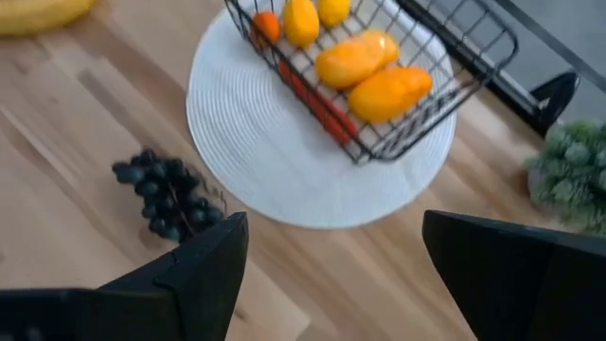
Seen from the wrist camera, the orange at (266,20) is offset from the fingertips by 6.7 cm to the left.
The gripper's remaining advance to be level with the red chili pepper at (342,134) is 27.9 cm.
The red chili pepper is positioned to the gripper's right.
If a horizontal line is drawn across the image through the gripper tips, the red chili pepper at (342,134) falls above it.
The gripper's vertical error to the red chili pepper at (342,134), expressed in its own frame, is 3.5 cm down.
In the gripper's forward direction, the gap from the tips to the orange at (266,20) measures 34.4 cm.
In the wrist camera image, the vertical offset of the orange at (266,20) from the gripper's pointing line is 10.0 cm up.
